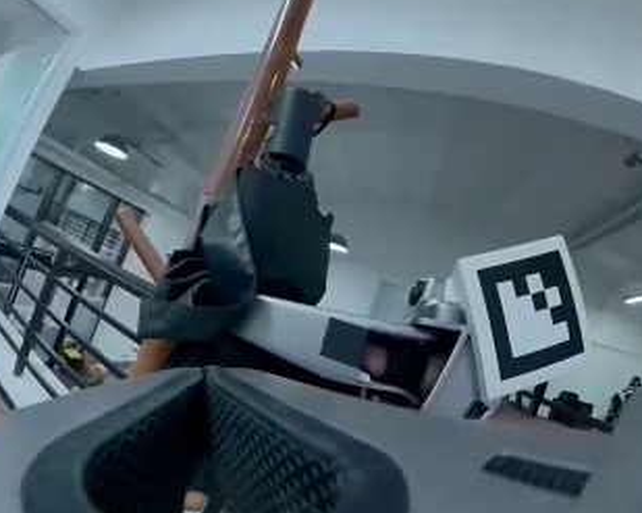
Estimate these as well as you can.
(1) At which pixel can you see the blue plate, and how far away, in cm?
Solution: Not visible.
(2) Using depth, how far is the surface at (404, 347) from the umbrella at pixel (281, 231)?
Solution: Roughly 9 cm.
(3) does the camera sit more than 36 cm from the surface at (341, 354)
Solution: No.
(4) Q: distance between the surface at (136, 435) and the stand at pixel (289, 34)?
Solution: Roughly 33 cm.
